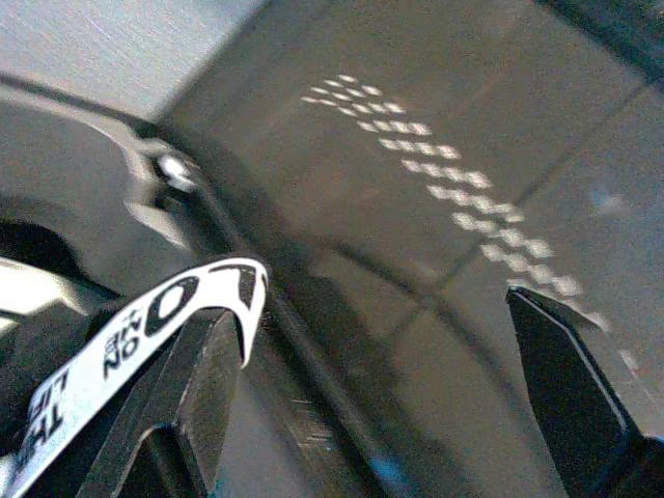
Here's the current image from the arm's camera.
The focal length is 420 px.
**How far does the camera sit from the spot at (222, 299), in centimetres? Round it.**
10 cm

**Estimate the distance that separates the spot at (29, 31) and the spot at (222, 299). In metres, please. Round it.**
0.42 m

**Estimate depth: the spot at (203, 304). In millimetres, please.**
95 mm

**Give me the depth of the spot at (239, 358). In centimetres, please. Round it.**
10 cm

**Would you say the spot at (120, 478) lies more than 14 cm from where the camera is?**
No

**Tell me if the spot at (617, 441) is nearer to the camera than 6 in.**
Yes

